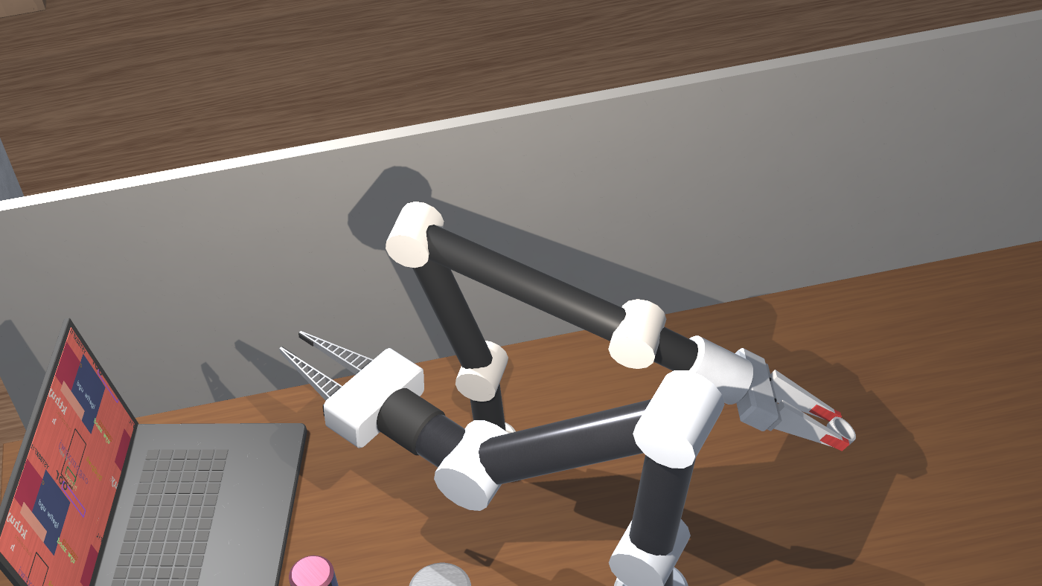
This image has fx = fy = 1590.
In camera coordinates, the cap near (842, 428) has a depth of 1.90 meters.
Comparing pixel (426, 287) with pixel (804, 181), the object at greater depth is pixel (804, 181).
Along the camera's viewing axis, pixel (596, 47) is 3.73 meters out.
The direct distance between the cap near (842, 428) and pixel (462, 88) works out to 1.94 meters.
